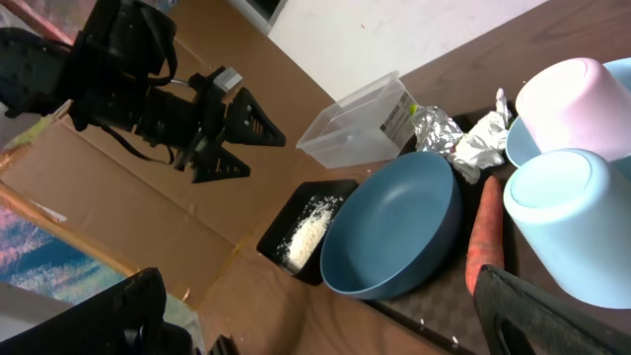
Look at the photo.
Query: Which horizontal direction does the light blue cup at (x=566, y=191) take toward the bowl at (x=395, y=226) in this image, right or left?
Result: Left
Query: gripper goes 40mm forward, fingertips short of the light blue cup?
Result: Yes
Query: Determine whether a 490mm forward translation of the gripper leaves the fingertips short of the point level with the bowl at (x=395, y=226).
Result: No
